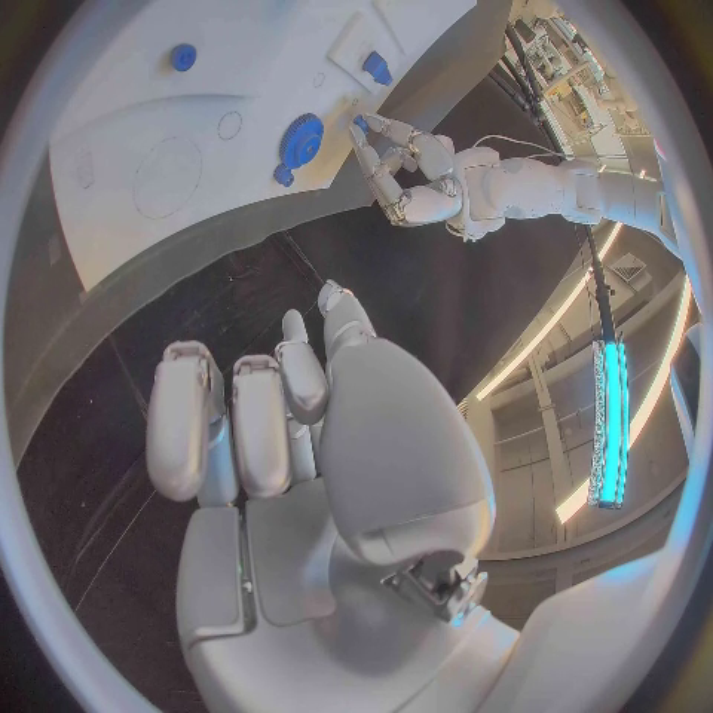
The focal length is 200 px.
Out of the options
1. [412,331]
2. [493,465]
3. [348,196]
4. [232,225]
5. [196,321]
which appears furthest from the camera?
[493,465]

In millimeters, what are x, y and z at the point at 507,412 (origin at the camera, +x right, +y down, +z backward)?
(2233, 642, -2275)

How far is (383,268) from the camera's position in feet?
2.847

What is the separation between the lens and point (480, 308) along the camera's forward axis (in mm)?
849

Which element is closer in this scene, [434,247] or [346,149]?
[346,149]

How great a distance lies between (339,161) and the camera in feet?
0.969

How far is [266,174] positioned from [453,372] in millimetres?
1149

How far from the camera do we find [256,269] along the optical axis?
2.619 feet

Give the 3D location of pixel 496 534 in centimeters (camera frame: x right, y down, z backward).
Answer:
(182.0, 176.7, -169.5)

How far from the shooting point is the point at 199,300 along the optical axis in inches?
24.56

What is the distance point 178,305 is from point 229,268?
24.6 centimetres

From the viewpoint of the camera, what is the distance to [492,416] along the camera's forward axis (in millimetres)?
2316

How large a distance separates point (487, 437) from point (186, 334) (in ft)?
9.430

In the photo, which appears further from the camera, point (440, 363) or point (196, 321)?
point (440, 363)

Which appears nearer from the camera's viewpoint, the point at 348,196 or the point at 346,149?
the point at 346,149

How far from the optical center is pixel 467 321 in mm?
903

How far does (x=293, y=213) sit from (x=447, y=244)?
0.703 m

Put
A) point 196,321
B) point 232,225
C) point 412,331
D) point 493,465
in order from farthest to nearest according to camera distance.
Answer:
point 493,465, point 412,331, point 196,321, point 232,225

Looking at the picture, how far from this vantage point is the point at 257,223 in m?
0.263

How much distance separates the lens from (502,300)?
0.793 m

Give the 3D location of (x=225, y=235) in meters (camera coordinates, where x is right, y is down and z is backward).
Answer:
(-0.168, -0.130, -0.220)

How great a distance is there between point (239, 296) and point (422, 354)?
91.5 cm

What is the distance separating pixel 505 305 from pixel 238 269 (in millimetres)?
1251
